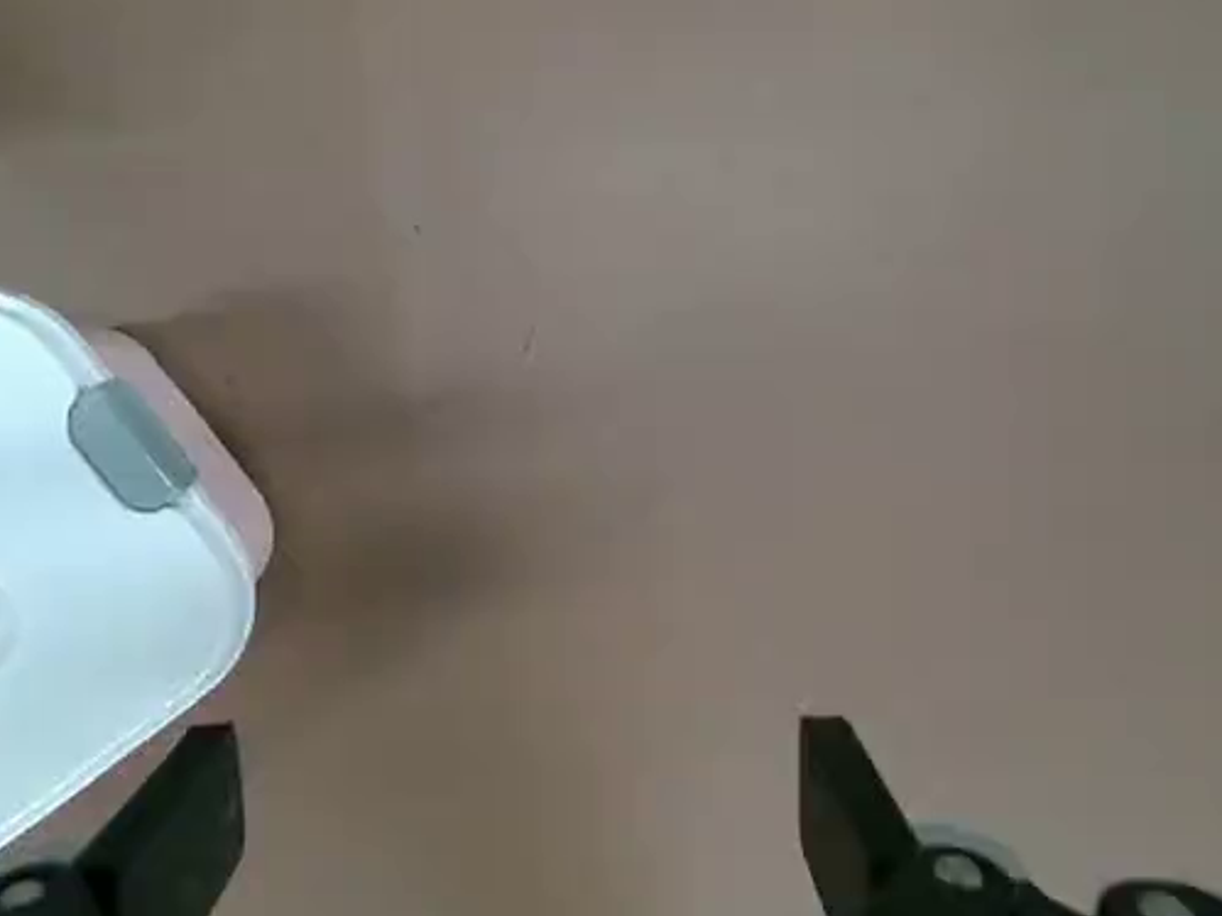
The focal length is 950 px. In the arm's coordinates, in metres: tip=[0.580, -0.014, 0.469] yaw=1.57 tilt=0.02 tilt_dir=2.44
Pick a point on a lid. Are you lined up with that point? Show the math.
Lid: pixel (25, 584)
Spot straight below the gripper: (559, 406)
Offset right in the image ≈ -0.265 m
Offset up in the image ≈ -0.070 m
Image right, in the arm's axes = (cos(yaw), sin(yaw)) = (cos(1.57), sin(1.57)) = (0.001, 1.000)
Image up, in the arm's axes = (-sin(yaw), cos(yaw)) = (-1.000, 0.001)
Move = offset right × image right + offset up × image up = -0.265 × (0.001, 1.000) + (-0.070) × (-1.000, 0.001) = (0.070, -0.265) m
Target = tip + move = (0.580, -0.014) + (0.070, -0.265) = (0.650, -0.279) m
Length of the move = √(0.070² + (-0.265)²) = 0.274 m
Lined up (within 0.02 m)? 0.274 ≥ 0.02, so no
